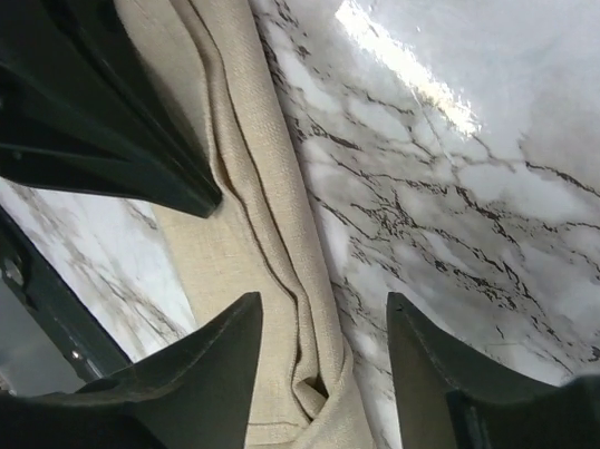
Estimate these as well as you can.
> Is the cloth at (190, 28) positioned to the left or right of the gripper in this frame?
Left, judging by the image.
